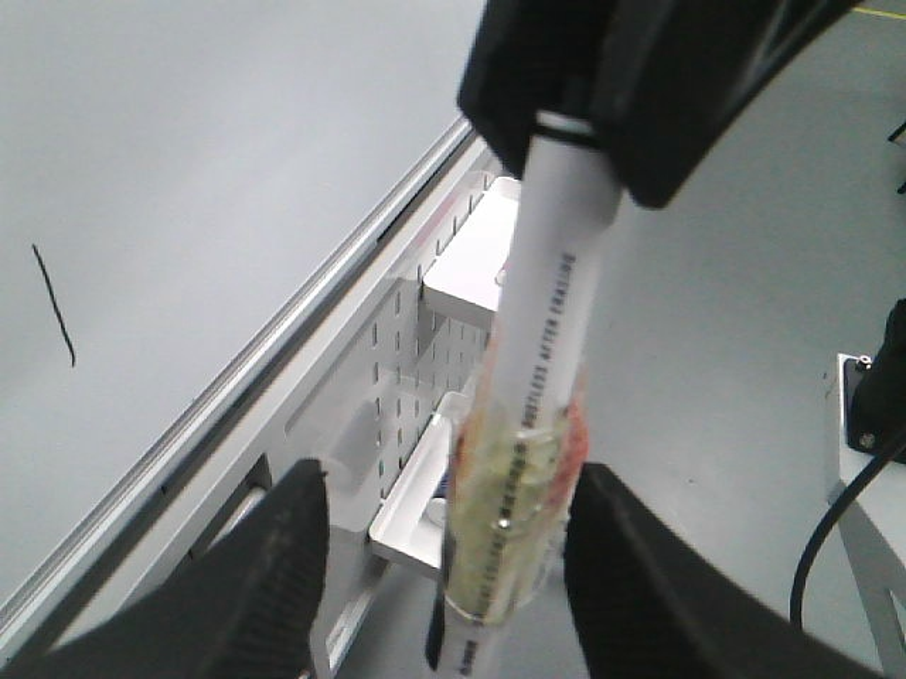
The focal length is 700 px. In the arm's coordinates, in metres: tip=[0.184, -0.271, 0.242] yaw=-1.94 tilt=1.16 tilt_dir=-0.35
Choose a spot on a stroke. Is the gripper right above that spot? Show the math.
Stroke: at (54, 303)
Spot straight below the gripper: (451, 518)
Offset right in the picture ≈ -0.128 m
Offset up in the picture ≈ 0.105 m
Picture right, in the arm's axes = (cos(yaw), sin(yaw)) = (cos(-1.94), sin(-1.94)) = (-0.361, -0.933)
Picture up, in the arm's axes = (-sin(yaw), cos(yaw)) = (0.933, -0.361)
Move = offset right * picture right + offset up * picture up = -0.128 * (-0.361, -0.933) + 0.105 * (0.933, -0.361) = (0.144, 0.082) m
Goal = tip + move = (0.184, -0.271) + (0.144, 0.082) = (0.328, -0.189) m
Length of the move = sqrt(0.144^2 + 0.082^2) = 0.166 m
Lined up (within 0.02 m)? 0.166 >= 0.02, so no
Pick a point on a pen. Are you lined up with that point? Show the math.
Pen: at (554, 311)
Spot straight below the gripper: (451, 518)
Offset right in the picture ≈ 0.016 m
Offset up in the picture ≈ 0.015 m
Picture right, in the arm's axes = (cos(yaw), sin(yaw)) = (cos(-1.94), sin(-1.94)) = (-0.361, -0.933)
Picture up, in the arm's axes = (-sin(yaw), cos(yaw)) = (0.933, -0.361)
Move = offset right * picture right + offset up * picture up = 0.016 * (-0.361, -0.933) + 0.015 * (0.933, -0.361) = (0.008, -0.020) m
Goal = tip + move = (0.184, -0.271) + (0.008, -0.020) = (0.192, -0.291) m
Length of the move = sqrt(0.008^2 + (-0.020)^2) = 0.022 m
Lined up (within 0.02 m)? 0.022 >= 0.02, so no
